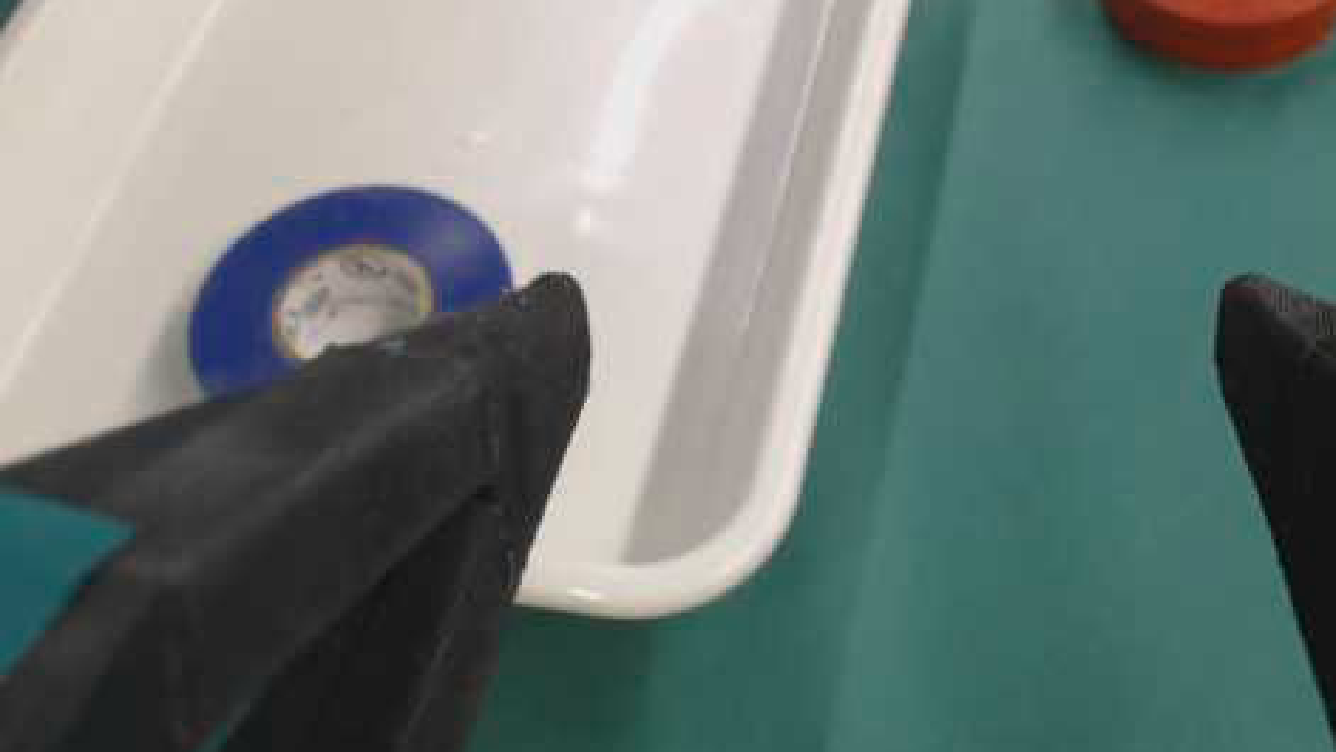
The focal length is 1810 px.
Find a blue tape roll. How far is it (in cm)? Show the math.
Location: (355, 265)
Edge pixels: (190, 326), (477, 220)
Apparent span = √((477 - 190)² + (326 - 220)²) = 306 px
Actual span ≈ 7.1 cm
Distance = focal length · actual span / apparent span = 1810 · 7.1 / 306 = 42.0 cm
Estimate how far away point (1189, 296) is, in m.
0.455
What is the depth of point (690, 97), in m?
0.498
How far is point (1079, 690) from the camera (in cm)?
38.8
